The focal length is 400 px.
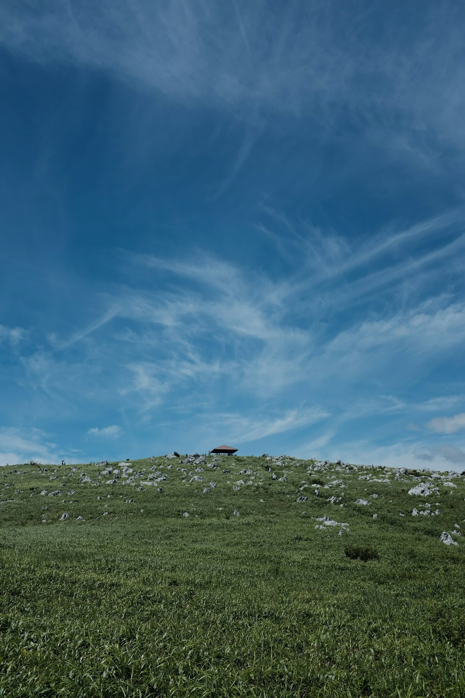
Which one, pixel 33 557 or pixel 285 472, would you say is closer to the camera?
pixel 33 557

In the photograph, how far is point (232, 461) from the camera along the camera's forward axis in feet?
180

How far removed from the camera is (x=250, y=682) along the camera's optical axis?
8.35 m

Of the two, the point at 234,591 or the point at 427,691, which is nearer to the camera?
the point at 427,691

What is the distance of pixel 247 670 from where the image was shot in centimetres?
855

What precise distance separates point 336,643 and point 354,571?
9.75 m

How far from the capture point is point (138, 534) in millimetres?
27250

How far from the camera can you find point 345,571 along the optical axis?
62.4ft

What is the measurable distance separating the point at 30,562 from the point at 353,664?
12902 millimetres

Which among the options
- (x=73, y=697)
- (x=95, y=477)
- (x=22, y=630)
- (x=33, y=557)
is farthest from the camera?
(x=95, y=477)

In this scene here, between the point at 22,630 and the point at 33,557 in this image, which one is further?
the point at 33,557

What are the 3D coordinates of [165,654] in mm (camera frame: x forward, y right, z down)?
(8961, -1498, 6879)

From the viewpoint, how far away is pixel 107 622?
1024 centimetres

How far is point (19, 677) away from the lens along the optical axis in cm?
764

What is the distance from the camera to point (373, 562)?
806 inches

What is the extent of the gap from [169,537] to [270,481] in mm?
17874

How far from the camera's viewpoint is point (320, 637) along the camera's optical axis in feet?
34.6

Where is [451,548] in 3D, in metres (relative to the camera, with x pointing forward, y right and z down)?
(23.55, 12.96, 11.81)

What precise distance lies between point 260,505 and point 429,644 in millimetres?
25223

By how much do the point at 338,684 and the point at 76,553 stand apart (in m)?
15.4

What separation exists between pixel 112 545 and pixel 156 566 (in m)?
5.92

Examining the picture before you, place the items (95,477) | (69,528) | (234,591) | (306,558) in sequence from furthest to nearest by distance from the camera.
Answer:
(95,477) > (69,528) > (306,558) > (234,591)

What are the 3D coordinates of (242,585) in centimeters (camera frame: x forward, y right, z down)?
(1559, 38, 925)
